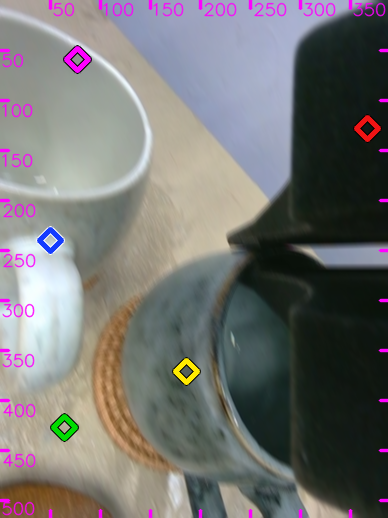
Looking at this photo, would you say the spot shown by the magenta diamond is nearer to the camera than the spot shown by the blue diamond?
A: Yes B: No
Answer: B: No
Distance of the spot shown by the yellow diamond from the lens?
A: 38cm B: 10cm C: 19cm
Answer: B: 10cm
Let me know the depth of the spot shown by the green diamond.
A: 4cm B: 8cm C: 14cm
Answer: C: 14cm
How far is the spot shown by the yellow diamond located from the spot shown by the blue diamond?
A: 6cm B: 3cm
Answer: A: 6cm
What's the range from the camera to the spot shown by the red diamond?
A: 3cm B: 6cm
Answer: A: 3cm
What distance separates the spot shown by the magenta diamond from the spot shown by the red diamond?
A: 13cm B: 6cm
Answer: A: 13cm
